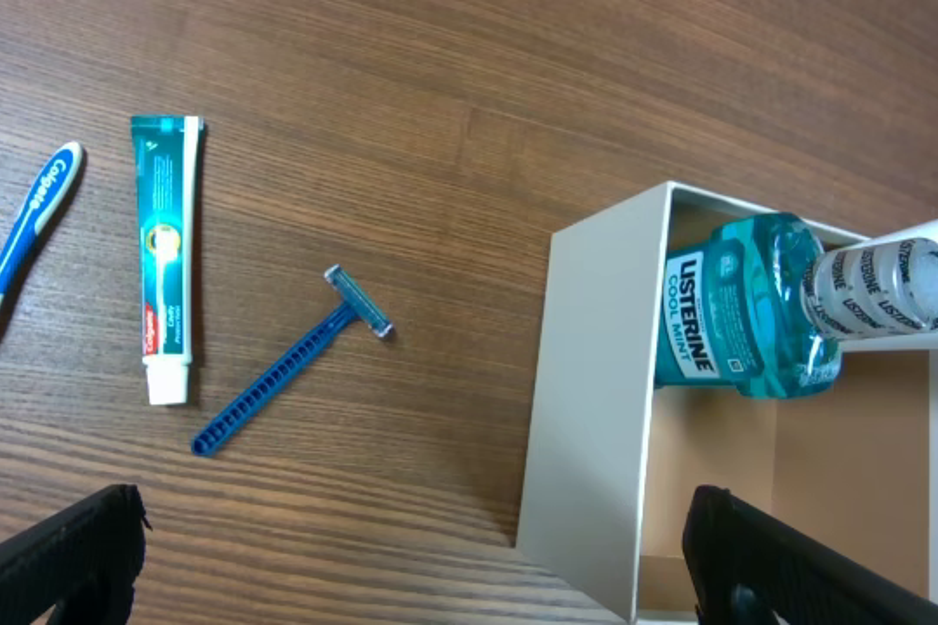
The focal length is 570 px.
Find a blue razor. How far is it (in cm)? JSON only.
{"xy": [356, 309], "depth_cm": 29.0}
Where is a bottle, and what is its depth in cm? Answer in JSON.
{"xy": [770, 297], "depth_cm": 21.7}
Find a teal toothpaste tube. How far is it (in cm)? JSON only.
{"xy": [164, 132], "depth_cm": 27.7}
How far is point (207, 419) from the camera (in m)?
0.276
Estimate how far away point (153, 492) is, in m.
0.265
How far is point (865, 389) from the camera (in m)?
0.322
